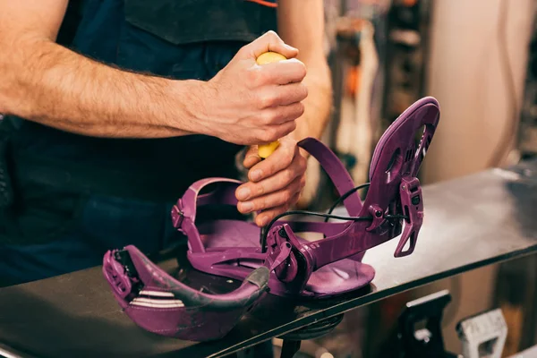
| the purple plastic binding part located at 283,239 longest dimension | 13.6 inches |
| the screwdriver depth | 42.2 inches |
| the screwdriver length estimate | 8.5 inches |
